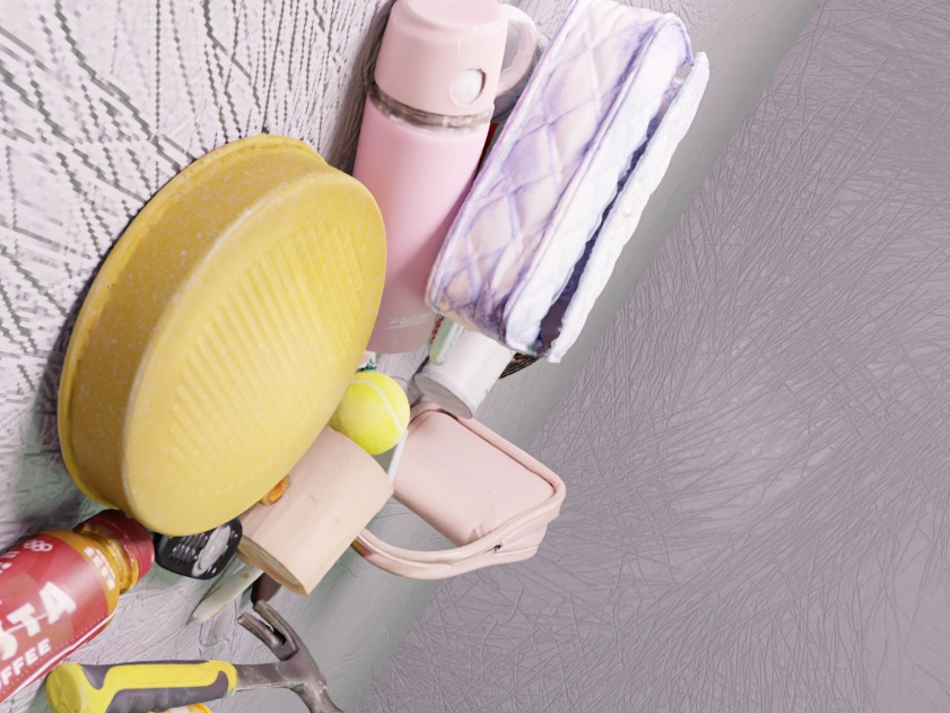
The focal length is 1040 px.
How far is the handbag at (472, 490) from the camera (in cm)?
103.5
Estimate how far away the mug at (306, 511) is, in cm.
79.9
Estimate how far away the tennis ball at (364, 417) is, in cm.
80.1
